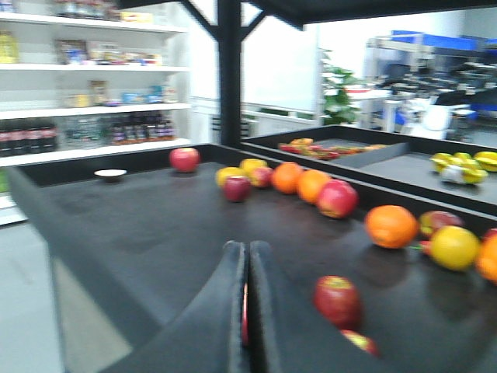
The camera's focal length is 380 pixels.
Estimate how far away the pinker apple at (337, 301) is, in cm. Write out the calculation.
True size ≈ 6.2 cm
Edges: (314, 300), (361, 304)
Apparent size = √((361 − 314)² + (304 − 300)²) = 47 px
Depth = focal length × true size ÷ apparent size = 380 × 6.2 ÷ 47 = 50.1 cm
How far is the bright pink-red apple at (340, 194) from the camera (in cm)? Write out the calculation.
True size ≈ 9.5 cm
Edges: (328, 215), (347, 182)
Apparent size = √((347 − 328)² + (215 − 182)²) = 38 px
Depth = focal length × true size ÷ apparent size = 380 × 9.5 ÷ 38 = 95.0 cm
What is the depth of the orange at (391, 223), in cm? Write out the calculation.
True size ≈ 8.7 cm
Edges: (391, 205), (391, 248)
Apparent size = 248 − 205 = 43 px
Depth = focal length × true size ÷ apparent size = 380 × 8.7 ÷ 43 = 76.9 cm
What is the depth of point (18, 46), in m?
2.610
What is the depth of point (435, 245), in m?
0.723
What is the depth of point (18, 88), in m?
2.674
